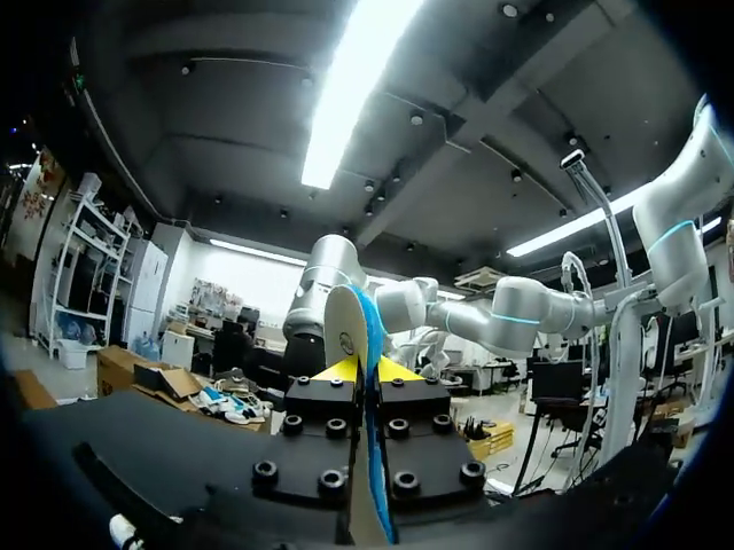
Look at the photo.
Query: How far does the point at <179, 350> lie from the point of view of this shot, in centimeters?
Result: About 277.9 centimeters.
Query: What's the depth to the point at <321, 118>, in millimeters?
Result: 1457 millimeters from the camera.
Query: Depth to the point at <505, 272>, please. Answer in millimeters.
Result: About 4710 millimeters from the camera.
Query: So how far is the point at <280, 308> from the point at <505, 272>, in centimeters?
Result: Approximately 478.5 centimeters.
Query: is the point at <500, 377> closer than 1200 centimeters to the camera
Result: yes
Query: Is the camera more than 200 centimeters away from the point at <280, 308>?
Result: yes
